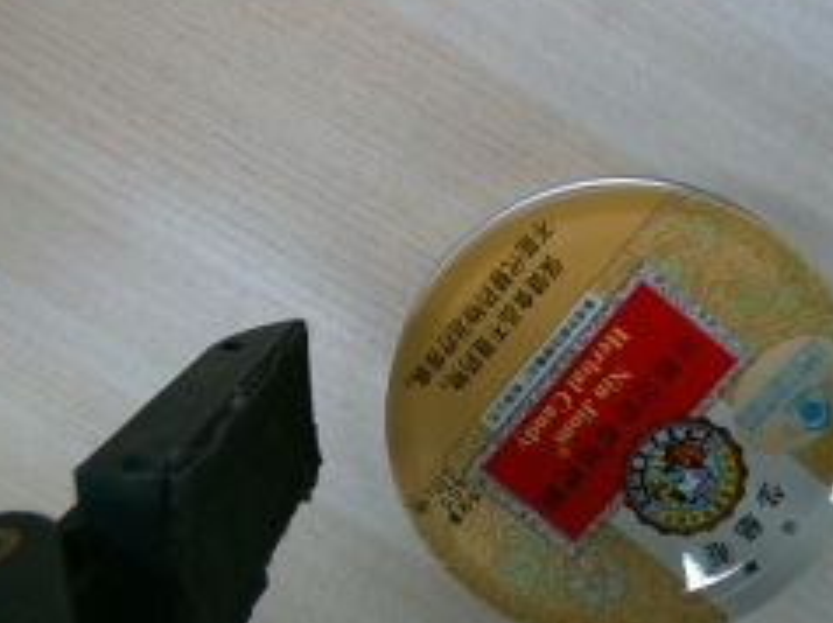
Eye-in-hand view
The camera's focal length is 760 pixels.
**Find the distance between the round herbal candy tin at pixel (x=628, y=411) and the camera.
A. 5 cm
B. 24 cm
C. 11 cm**
C.

**Give your best guess for how wide the round herbal candy tin at pixel (x=628, y=411) is.
A. 5 cm
B. 7 cm
C. 3 cm**
B.

